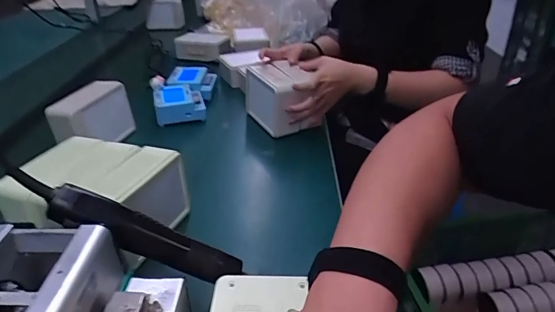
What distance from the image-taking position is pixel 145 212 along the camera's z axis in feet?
1.79

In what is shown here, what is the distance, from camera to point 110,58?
3.607ft

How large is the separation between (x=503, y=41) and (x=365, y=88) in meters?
1.89

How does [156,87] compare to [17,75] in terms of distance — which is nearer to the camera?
[156,87]

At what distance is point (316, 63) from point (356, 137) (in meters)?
0.31

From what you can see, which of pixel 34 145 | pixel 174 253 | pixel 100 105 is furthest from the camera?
pixel 100 105

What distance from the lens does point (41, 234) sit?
0.34 m

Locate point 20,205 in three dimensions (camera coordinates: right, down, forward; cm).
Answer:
(-29.6, 5.7, 45.4)

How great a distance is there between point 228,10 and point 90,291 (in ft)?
3.98

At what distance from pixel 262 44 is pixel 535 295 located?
0.94 meters

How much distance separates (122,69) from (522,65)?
2.24 metres

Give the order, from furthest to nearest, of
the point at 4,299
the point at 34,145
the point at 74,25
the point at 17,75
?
the point at 17,75
the point at 74,25
the point at 34,145
the point at 4,299

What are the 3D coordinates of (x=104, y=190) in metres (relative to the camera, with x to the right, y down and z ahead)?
(-0.230, 0.046, 0.523)

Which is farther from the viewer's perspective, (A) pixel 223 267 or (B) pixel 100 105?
(B) pixel 100 105

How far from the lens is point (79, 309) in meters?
0.29

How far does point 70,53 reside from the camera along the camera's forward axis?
1130 mm

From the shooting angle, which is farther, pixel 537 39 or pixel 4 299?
pixel 537 39

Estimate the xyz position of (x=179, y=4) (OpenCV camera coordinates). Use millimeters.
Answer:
(-368, -570, 1479)

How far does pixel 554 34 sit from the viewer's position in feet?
5.78

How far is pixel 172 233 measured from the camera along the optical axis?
406 millimetres

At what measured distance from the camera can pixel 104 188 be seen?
524 millimetres

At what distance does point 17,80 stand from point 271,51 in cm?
92.4

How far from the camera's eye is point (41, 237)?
0.34m
